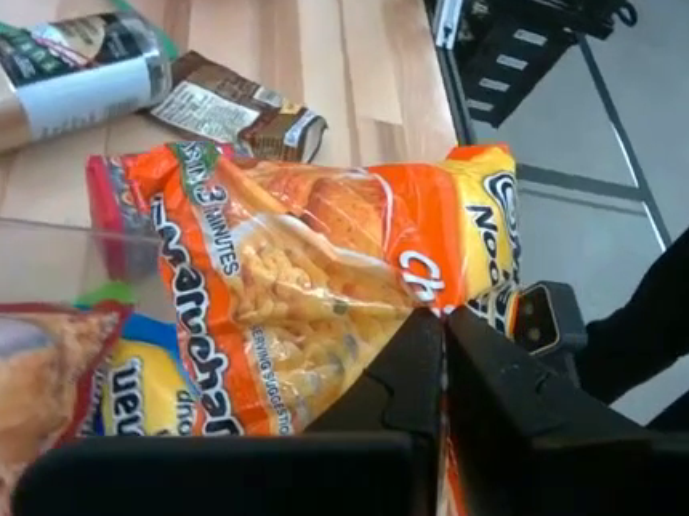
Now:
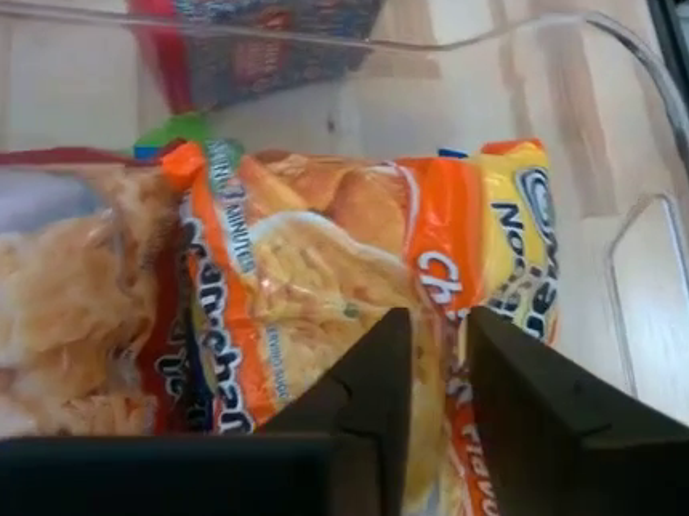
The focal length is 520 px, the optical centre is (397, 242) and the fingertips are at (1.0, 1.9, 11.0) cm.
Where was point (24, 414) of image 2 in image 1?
out of view
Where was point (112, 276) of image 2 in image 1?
[49, 387]
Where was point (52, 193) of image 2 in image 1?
[20, 333]
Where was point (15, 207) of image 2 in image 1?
out of view
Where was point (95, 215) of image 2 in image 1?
[45, 348]
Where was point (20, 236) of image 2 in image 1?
out of view
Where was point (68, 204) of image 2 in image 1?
[29, 340]
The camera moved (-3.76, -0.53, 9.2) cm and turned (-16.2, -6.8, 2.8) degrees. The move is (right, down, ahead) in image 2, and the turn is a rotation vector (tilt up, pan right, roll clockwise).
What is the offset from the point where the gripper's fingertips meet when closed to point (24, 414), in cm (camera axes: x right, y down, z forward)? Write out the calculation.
Match in image 1: out of view, so can't triangulate
Estimated depth ≈ 9.4 cm
Right of the camera ≈ -6.9 cm
Down from the camera ≈ 3.2 cm
From the fingertips = (right, down, depth) − fingertips = (-6.9, 3.2, 9.4) − (1.0, 1.9, 11.0) = (-7.9, 1.3, -1.6) cm
Between the fingers? no
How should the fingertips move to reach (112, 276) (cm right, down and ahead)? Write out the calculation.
Match in image 1: (49, 387)
Lens distortion: small, but the shift is too small to rely on once the turn is undone
Estimated depth ≈ 11.3 cm
Right of the camera = (x − centre x) × depth ÷ focal length = (112 − 397) × 11.3 ÷ 520 = -6.2 cm
Down from the camera = (y − centre y) × depth ÷ focal length = (276 − 242) × 11.3 ÷ 520 = 0.7 cm
From the fingertips = (right, down, depth) − fingertips = (-6.2, 0.7, 11.3) − (1.0, 1.9, 11.0) = (-7.2, -1.2, 0.3) cm
Between the fingers? no
